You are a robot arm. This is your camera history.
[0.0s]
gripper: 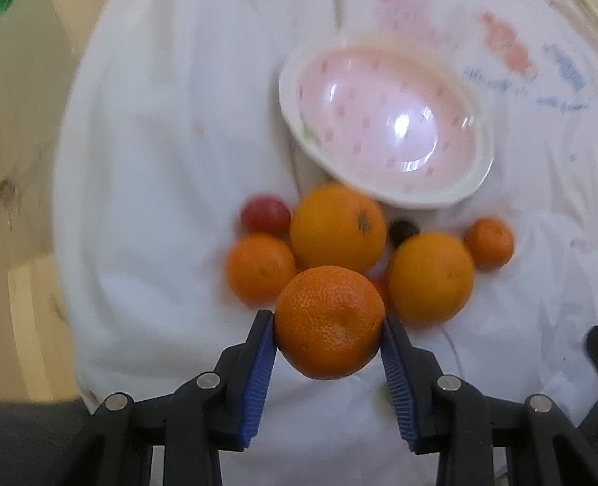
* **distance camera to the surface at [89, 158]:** 219mm.
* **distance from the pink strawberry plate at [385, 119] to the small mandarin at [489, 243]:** 145mm.
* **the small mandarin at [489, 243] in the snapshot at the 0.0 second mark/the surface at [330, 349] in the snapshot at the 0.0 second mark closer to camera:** The surface at [330, 349] in the snapshot at the 0.0 second mark.
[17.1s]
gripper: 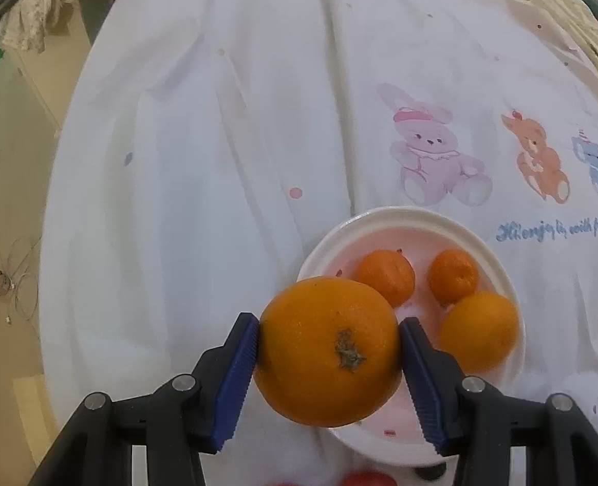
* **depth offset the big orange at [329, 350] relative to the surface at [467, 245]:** -144mm.
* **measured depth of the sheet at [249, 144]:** 262mm.
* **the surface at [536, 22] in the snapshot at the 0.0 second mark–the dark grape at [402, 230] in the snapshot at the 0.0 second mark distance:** 586mm.
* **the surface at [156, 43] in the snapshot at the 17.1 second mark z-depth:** 247mm.
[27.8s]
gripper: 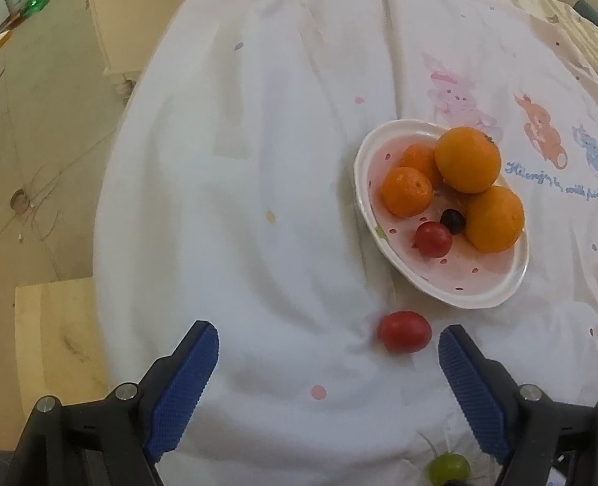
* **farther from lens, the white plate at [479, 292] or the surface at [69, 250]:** The surface at [69, 250].
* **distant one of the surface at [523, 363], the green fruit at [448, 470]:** The surface at [523, 363].
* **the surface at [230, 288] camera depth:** 203mm.
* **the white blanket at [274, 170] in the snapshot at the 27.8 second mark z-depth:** 242mm.
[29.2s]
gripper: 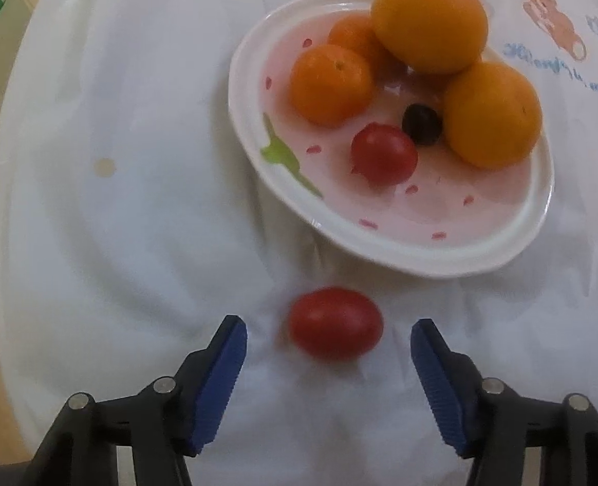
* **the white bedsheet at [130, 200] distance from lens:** 133mm.
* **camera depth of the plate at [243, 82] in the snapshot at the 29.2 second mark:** 142mm.
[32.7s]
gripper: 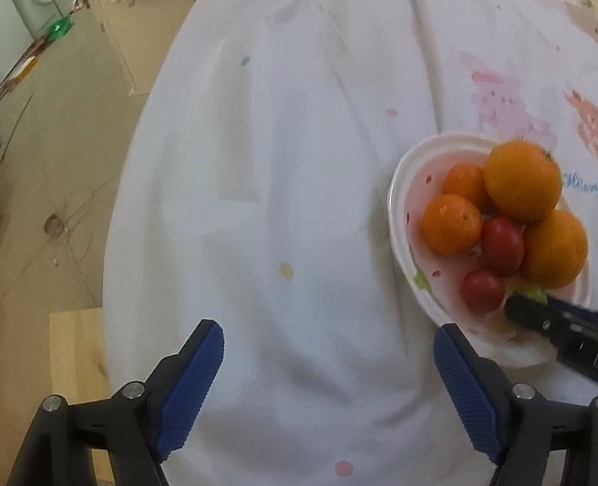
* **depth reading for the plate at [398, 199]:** 210mm.
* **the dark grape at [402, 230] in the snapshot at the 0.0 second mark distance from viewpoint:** 230mm.
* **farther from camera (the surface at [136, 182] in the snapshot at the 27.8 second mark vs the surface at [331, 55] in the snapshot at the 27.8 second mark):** The surface at [331, 55] in the snapshot at the 27.8 second mark.
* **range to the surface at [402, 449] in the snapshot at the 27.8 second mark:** 181mm.
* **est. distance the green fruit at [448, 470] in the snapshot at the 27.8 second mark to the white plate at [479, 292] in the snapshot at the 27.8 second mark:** 149mm.
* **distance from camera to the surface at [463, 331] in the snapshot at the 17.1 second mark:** 190mm.
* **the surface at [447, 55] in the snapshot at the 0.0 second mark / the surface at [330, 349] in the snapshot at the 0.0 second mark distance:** 369mm.
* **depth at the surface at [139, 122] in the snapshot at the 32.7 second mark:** 258mm.
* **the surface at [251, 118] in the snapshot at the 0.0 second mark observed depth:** 234mm.
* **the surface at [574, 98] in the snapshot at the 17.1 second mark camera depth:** 392mm.
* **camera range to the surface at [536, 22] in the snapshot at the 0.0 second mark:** 372mm.
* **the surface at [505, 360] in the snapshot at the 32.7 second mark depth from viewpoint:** 157mm.
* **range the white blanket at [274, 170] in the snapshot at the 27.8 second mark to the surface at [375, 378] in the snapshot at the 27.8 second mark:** 174mm.
